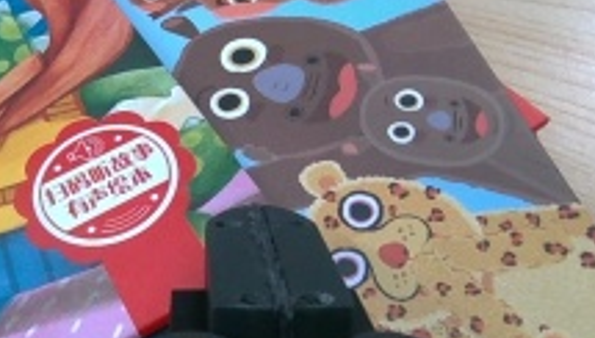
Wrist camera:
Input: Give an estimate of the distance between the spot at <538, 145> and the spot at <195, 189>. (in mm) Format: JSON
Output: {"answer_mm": 72}
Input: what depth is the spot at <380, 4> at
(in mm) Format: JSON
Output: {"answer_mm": 162}
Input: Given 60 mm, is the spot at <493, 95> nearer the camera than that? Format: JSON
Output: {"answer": false}
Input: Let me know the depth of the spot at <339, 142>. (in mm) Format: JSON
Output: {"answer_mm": 134}
